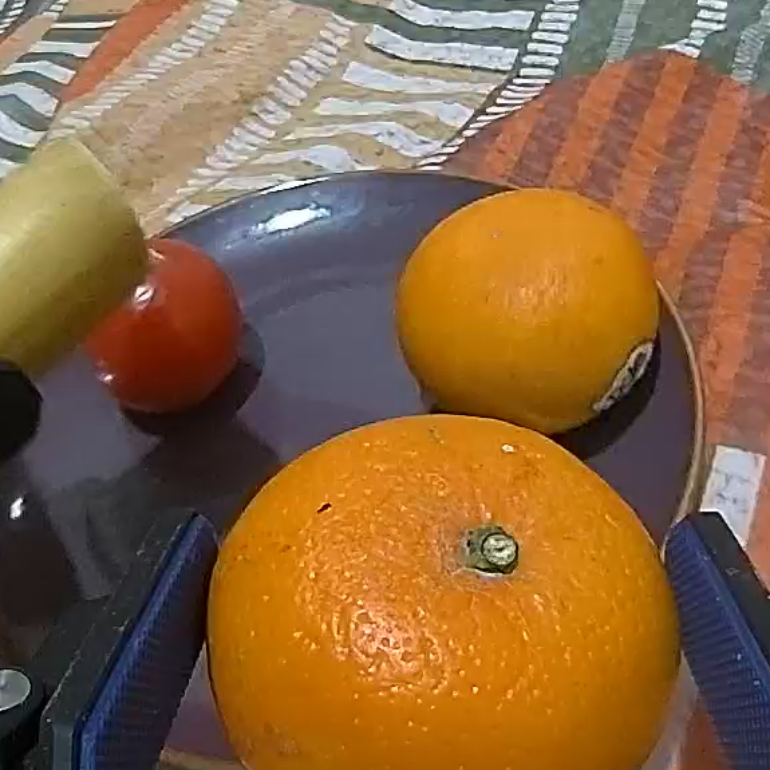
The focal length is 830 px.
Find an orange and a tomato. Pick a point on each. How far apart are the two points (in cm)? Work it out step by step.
Orange: pixel (441, 618), depth: about 8.8 cm
Tomato: pixel (165, 351), depth: about 20.5 cm
Offset in the image plane: about 7.5 cm
Depth offset = 20.5 - 8.8 = 11.7 cm
Straight-line distance = sqrt(offset in the image plane^2 + depth offset^2) = sqrt(7.5^2 + 11.7^2) = 13.9 cm
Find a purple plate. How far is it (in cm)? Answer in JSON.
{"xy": [314, 255], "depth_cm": 25.6}
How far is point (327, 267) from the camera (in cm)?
25.3
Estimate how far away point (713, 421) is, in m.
0.200
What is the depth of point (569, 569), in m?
0.095
